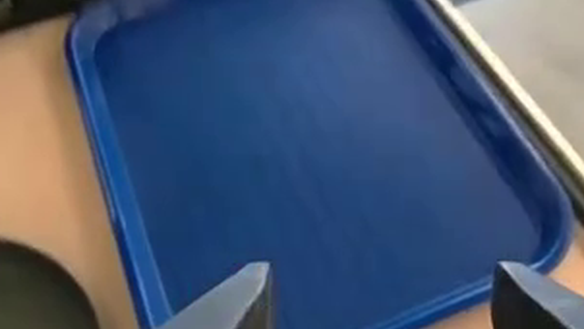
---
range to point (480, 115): 587 mm
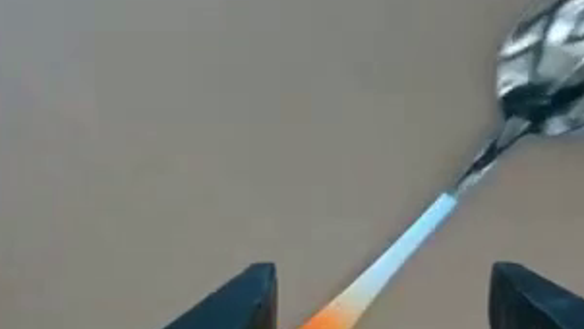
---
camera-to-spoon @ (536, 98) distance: 158 mm
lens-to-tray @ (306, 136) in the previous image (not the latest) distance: 591 mm
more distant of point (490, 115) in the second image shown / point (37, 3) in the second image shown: point (37, 3) in the second image shown
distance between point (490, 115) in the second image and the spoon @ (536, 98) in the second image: 15 mm
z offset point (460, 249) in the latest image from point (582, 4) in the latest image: 36 mm
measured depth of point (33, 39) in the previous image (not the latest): 684 mm
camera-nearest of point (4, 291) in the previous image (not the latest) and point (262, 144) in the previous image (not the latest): point (4, 291) in the previous image (not the latest)
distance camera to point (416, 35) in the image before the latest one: 663 mm
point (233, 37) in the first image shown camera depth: 675 mm
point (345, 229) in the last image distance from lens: 194 mm
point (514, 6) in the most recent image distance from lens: 159 mm
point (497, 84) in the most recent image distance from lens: 164 mm
